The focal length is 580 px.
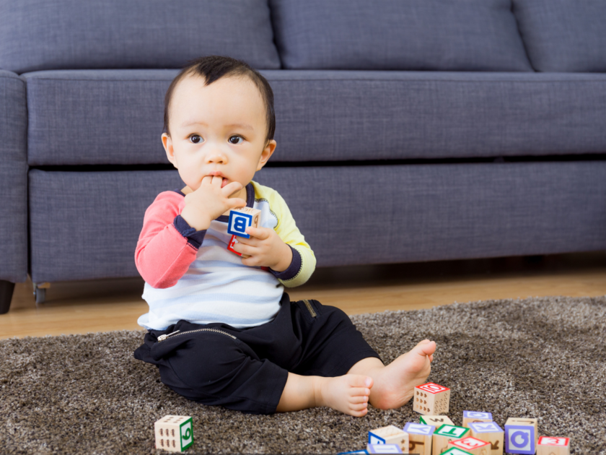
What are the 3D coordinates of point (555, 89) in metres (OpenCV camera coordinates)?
(0.63, -0.35, 1.46)

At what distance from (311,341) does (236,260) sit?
16cm

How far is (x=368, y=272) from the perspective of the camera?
5.47 feet

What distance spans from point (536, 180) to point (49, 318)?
1.18 m

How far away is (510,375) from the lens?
0.83 m

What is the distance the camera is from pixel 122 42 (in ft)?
4.56

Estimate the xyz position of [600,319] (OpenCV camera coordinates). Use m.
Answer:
(0.57, 0.18, 1.11)

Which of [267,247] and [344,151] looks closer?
[267,247]

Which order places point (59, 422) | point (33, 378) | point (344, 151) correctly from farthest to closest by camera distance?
point (344, 151), point (33, 378), point (59, 422)

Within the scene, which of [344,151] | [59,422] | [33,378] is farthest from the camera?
[344,151]

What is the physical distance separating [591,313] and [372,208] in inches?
19.9

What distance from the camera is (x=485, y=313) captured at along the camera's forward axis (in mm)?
1142

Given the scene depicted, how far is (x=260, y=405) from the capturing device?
2.29ft

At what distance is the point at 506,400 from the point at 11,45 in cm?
131

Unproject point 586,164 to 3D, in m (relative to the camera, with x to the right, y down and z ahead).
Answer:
(0.74, -0.16, 1.51)

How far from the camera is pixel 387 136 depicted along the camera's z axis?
1351 mm

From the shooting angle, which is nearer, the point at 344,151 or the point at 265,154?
the point at 265,154

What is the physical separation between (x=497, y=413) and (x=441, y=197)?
76 cm

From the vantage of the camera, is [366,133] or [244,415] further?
[366,133]

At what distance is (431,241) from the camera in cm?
142

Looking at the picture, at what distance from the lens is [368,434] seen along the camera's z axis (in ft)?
2.03

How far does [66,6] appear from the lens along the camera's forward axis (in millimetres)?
1371

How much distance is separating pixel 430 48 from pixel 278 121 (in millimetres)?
624
